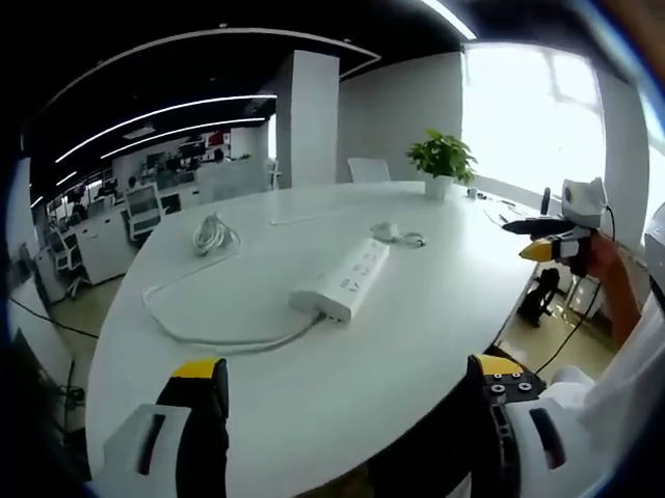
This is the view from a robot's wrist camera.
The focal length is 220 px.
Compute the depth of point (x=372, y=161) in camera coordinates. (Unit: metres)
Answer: 1.686 metres, roughly.
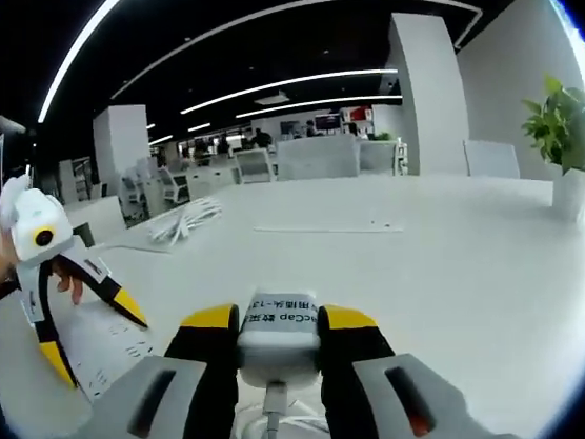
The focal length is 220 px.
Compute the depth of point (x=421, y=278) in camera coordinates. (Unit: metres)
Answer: 0.230 metres, roughly.
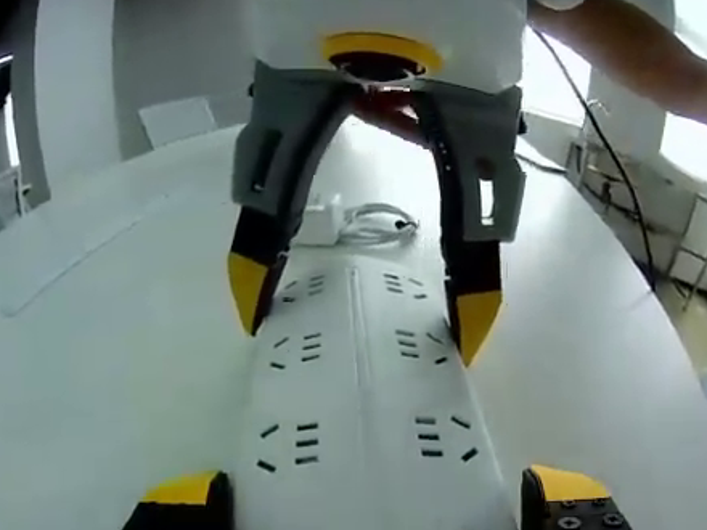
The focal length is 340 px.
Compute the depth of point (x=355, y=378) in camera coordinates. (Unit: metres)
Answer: 0.114 metres, roughly.
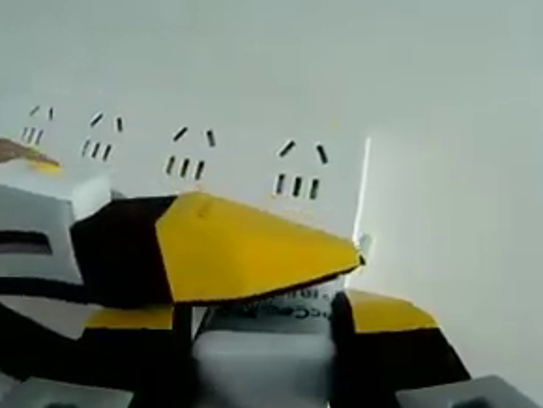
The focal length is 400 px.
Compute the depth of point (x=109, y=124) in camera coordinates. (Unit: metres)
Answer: 0.162 metres, roughly.
